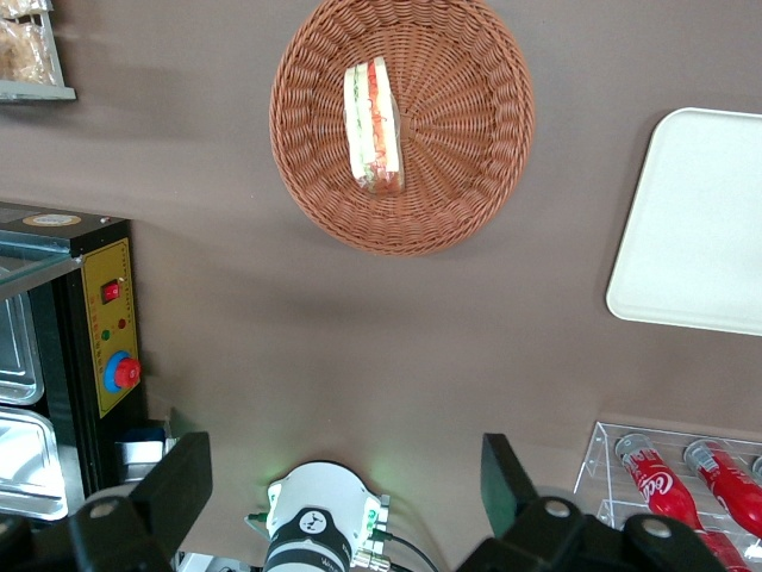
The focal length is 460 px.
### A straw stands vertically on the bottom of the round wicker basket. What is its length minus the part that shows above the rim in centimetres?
4.8

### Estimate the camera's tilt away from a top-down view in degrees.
21

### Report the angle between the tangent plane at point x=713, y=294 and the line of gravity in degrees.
90

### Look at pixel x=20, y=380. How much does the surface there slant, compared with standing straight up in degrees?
81

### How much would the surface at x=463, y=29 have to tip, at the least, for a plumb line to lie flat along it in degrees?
34

